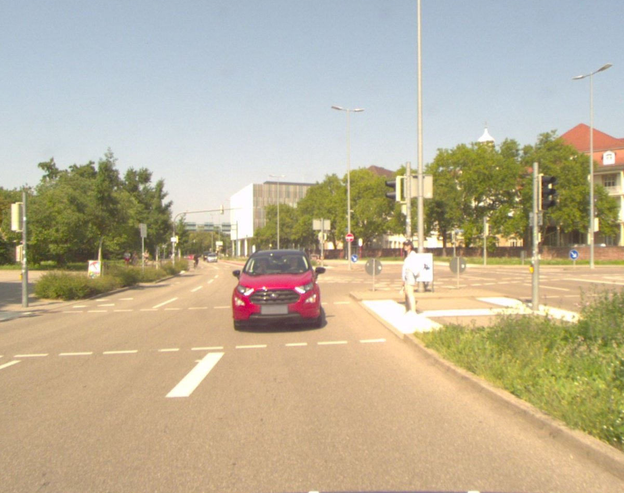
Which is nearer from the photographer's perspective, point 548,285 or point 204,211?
point 548,285

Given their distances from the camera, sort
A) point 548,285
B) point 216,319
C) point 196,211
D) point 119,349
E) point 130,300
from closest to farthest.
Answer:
point 119,349, point 216,319, point 130,300, point 548,285, point 196,211

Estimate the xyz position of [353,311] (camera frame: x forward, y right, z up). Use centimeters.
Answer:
(1239, 109, -173)

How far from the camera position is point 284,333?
9.52 metres

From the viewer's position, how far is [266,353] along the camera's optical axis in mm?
7847

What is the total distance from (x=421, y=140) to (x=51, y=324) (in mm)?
11936

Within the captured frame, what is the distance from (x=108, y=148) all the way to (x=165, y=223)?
11.7 metres

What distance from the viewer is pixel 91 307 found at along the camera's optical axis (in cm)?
1539

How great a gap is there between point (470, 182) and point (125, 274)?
195ft

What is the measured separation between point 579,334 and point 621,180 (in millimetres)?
84130

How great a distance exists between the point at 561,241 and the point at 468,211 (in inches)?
689

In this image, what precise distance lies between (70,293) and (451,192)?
5420cm

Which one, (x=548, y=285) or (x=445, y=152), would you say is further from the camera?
(x=445, y=152)

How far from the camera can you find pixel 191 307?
49.0 ft

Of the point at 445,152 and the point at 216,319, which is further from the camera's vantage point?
the point at 445,152

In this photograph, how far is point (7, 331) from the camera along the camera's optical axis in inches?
430

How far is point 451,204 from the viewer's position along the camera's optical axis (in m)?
59.4

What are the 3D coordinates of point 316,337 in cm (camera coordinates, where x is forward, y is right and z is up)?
(905, 10, -176)

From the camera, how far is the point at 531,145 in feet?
234

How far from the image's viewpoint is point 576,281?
67.9ft

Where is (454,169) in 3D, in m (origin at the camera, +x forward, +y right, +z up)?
(78.98, 23.85, 12.75)

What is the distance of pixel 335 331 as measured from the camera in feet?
31.4

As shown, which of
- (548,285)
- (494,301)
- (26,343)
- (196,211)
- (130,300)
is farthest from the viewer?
(196,211)
